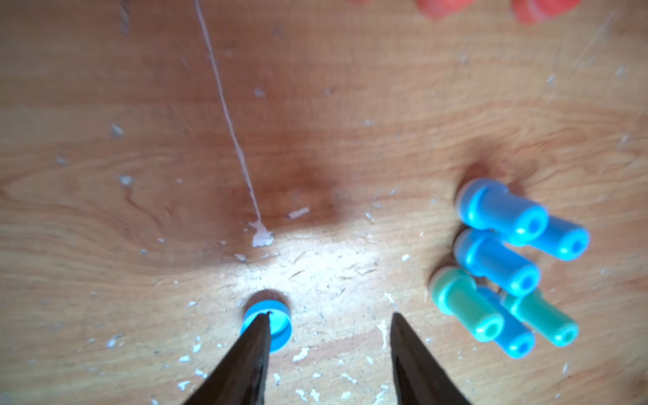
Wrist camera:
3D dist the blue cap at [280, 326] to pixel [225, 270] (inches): 1.7
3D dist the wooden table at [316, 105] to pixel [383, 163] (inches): 1.7
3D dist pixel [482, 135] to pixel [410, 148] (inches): 1.7
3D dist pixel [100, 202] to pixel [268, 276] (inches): 2.9
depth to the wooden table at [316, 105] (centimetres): 9.9
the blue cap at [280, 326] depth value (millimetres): 123
